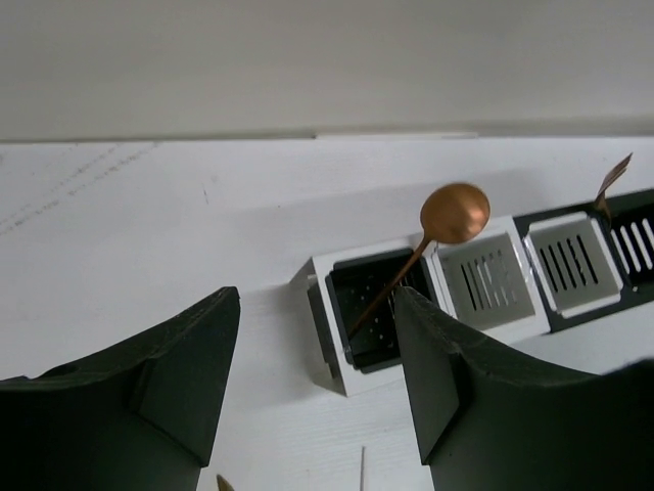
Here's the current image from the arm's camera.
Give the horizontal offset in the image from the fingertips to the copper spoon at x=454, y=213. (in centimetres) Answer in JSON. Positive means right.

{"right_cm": 9.8}

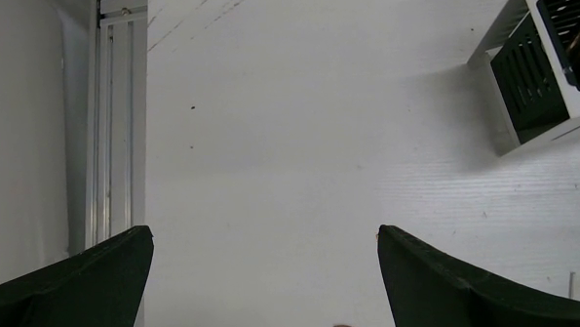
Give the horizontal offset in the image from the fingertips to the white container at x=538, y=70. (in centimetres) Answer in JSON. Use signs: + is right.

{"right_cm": 21.3}

